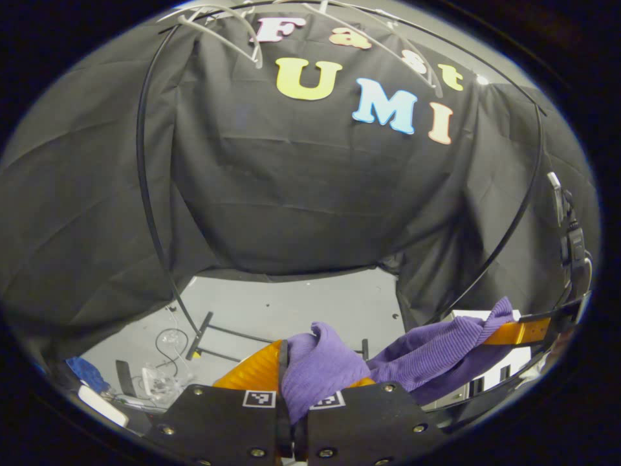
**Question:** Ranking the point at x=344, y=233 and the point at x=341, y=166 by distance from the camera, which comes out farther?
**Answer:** the point at x=344, y=233

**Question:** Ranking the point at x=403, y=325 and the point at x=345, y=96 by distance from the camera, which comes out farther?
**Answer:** the point at x=403, y=325

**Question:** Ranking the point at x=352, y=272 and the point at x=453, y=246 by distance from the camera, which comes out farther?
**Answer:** the point at x=352, y=272

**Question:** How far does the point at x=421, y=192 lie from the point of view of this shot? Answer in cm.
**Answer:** 112.5 centimeters

